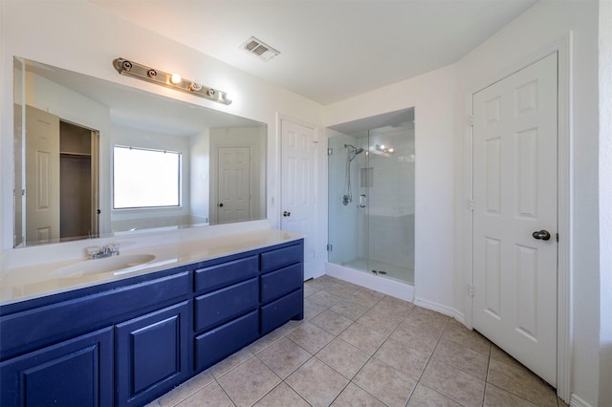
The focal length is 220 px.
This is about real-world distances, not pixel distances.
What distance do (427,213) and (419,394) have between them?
1648 millimetres

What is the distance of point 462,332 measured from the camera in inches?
79.5

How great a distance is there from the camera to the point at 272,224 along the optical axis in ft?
8.91

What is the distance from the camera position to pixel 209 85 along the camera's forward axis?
6.97 feet

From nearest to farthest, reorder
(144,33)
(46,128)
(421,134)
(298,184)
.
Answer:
1. (46,128)
2. (144,33)
3. (421,134)
4. (298,184)

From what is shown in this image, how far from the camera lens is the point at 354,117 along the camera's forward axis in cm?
302

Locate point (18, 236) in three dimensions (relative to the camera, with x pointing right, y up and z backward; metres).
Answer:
(-1.71, -0.20, -1.32)

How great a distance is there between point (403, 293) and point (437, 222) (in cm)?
95

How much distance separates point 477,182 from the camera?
1.97 m

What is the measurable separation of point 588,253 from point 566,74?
107cm

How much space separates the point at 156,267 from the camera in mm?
1289

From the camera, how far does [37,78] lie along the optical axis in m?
1.37

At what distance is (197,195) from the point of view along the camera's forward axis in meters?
2.10

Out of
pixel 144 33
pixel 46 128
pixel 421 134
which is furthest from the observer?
pixel 421 134

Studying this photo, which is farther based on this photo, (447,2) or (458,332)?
(458,332)

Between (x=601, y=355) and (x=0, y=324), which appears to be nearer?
(x=0, y=324)

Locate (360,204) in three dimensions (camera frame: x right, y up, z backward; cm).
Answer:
(91, -2, -374)

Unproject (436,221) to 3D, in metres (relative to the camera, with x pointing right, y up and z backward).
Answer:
(1.40, -0.19, -2.39)

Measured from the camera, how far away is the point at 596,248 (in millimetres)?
1230

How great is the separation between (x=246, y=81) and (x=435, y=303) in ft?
10.3

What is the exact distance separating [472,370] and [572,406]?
46 cm

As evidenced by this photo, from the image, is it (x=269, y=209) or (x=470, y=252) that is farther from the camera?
(x=269, y=209)

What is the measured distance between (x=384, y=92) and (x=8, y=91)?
3.13 meters
